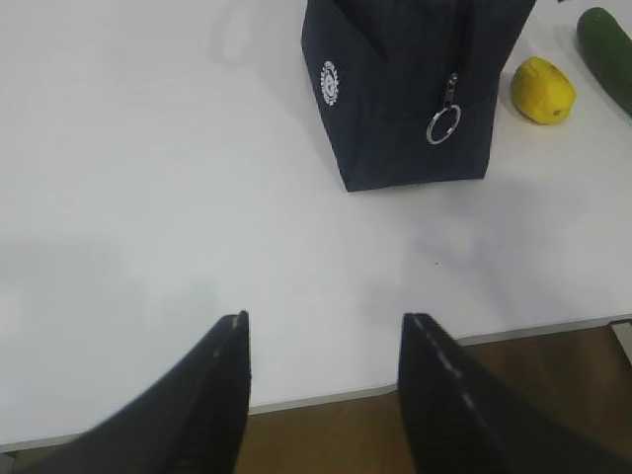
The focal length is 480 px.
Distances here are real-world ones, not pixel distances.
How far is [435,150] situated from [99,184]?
25.4cm

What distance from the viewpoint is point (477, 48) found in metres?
0.302

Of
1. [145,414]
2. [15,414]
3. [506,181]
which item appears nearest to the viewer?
[145,414]

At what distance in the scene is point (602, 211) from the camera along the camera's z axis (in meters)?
0.386

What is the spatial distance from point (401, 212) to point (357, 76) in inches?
4.25

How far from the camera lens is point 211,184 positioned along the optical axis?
0.375m

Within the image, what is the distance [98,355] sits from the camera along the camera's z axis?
29.8 cm

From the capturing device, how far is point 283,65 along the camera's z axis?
1.500 ft

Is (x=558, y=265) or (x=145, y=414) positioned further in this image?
(x=558, y=265)

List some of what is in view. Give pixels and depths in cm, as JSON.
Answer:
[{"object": "bag", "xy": [411, 89], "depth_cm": 31.6}]

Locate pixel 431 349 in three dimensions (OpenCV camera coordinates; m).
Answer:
(0.026, 0.029, 0.108)

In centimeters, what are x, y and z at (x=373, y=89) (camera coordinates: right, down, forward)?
(3.8, -8.7, 32.0)

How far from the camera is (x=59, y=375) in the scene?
0.950 ft

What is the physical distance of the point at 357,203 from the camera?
37.5 cm

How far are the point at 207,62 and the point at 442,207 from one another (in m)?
0.253

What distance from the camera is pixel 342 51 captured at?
0.341 metres

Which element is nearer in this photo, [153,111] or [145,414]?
[145,414]

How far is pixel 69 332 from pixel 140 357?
4.9 cm
